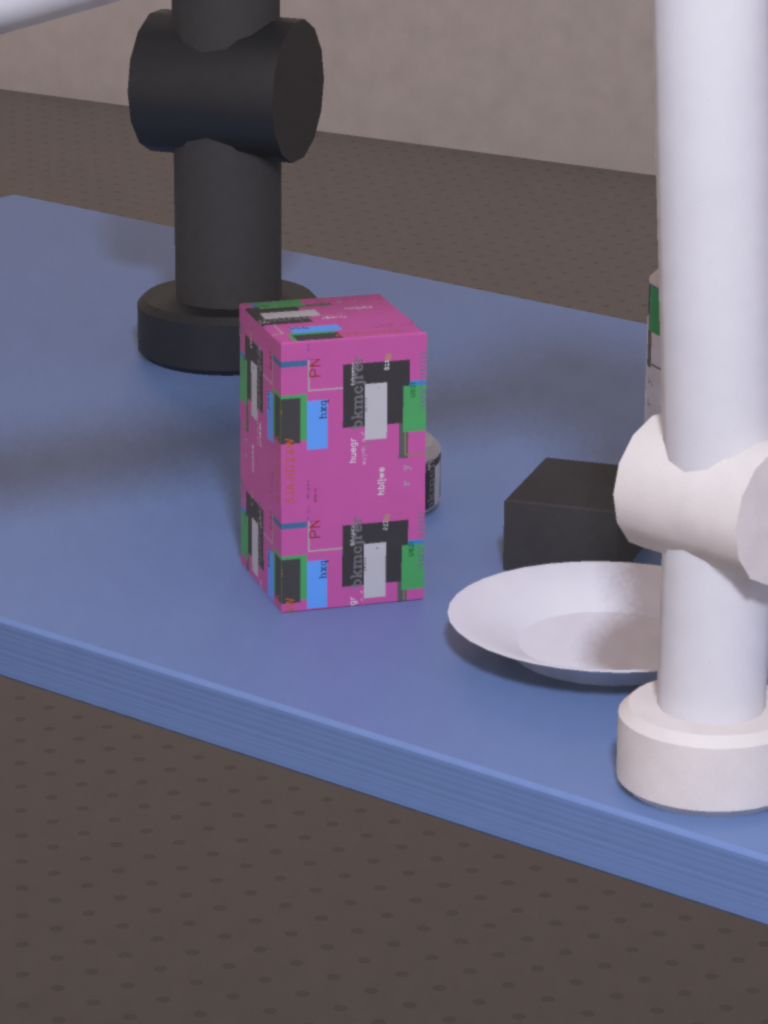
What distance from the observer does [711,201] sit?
1.26m

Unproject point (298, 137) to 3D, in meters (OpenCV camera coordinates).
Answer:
(-0.049, -0.217, 1.928)

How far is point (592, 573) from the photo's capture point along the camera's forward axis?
1.57 m

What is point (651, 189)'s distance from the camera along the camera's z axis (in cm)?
534.9

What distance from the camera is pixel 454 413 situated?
1867 millimetres

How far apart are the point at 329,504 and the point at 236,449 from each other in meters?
0.26

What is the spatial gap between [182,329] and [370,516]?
0.41 m

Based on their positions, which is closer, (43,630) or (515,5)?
(43,630)

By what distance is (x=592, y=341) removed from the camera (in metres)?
2.01

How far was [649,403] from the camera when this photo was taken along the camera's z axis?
1739 mm

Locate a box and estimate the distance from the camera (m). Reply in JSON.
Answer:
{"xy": [564, 517], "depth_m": 1.596}

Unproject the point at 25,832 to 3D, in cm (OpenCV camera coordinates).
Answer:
(-31.4, 28.1, 291.9)

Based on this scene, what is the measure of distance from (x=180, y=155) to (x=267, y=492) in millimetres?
424

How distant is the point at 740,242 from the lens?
1.27 metres

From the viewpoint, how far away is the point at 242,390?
1.59 metres

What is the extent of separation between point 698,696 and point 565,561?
0.914 ft

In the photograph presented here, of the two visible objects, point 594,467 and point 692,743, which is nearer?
point 692,743

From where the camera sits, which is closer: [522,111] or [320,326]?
[320,326]
